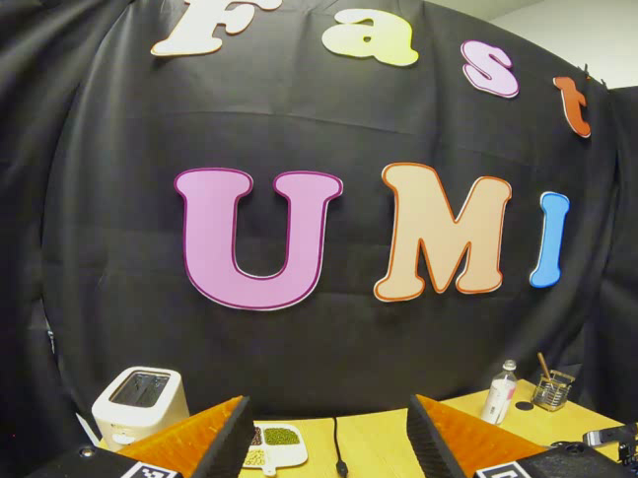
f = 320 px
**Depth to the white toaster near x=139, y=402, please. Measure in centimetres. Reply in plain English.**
Along the camera's viewing axis, the white toaster near x=139, y=402 is 35.3 cm out.

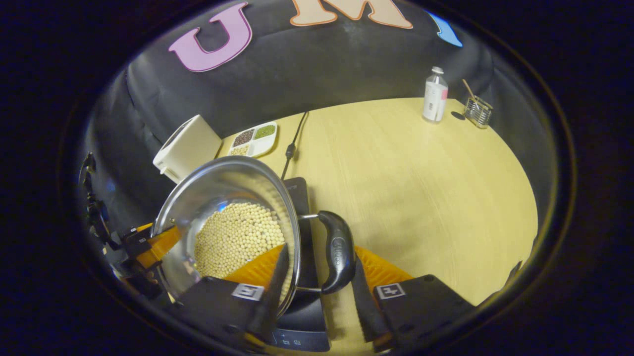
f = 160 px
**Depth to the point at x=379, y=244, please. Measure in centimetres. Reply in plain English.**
Along the camera's viewing axis, the point at x=379, y=244 is 21.6 cm out.

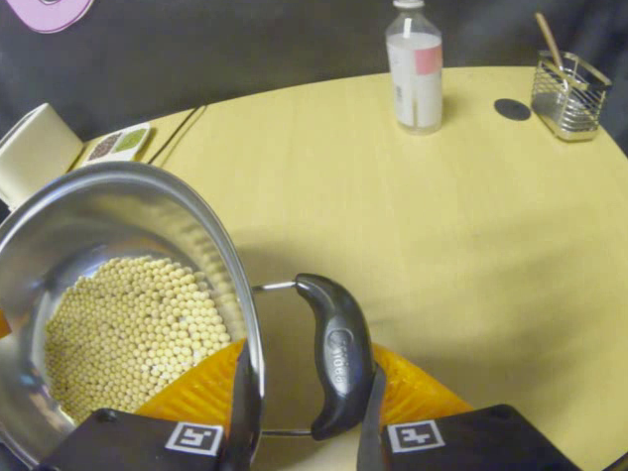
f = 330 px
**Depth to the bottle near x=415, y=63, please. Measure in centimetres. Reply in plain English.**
Along the camera's viewing axis, the bottle near x=415, y=63 is 27.3 cm out.

